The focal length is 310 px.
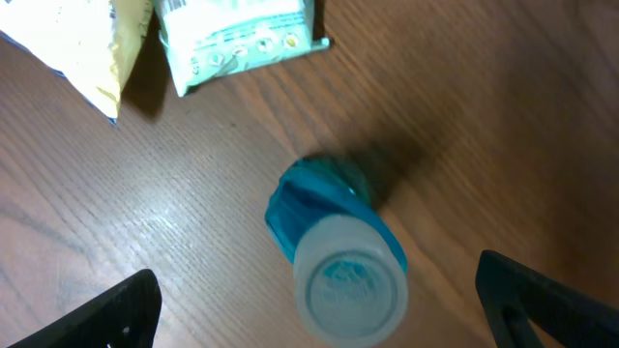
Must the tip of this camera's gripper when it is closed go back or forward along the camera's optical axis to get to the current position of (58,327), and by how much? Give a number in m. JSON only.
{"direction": "back", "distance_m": 0.031}

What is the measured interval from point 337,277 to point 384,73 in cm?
20.4

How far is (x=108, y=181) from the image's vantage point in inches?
10.14

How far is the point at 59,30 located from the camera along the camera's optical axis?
0.20 metres

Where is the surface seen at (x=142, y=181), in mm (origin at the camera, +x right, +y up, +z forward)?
(-135, -7, 257)

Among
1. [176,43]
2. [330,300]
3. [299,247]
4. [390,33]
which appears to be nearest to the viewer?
[330,300]

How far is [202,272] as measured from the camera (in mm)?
262

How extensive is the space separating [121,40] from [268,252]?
186 millimetres

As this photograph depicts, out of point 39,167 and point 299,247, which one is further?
point 39,167

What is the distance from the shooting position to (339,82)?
0.25 meters

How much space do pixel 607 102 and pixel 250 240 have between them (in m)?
0.31

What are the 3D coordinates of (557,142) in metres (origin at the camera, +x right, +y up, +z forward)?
(0.202, 0.024, 0.250)

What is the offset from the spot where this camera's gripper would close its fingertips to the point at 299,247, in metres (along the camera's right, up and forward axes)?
(-0.002, 0.010, 0.008)

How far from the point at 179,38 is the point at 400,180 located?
0.20 meters

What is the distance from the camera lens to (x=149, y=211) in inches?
10.19

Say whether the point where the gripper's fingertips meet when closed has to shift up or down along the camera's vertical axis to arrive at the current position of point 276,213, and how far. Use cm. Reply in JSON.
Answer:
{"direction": "up", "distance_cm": 1.8}

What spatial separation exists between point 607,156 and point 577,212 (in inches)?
1.98

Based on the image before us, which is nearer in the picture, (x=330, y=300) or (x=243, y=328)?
(x=330, y=300)

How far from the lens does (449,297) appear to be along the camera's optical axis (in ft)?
0.85

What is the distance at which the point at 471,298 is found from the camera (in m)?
0.26

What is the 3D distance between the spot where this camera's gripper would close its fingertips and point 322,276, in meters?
0.01

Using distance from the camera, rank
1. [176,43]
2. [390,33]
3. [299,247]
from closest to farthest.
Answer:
[299,247] → [176,43] → [390,33]

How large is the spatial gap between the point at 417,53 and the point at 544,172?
0.14 meters

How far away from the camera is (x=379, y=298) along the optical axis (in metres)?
0.08

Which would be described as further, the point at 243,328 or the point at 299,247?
the point at 243,328

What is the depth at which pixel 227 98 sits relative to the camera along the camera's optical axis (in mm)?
251

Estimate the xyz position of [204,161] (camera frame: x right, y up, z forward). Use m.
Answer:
(-0.083, 0.008, 0.255)
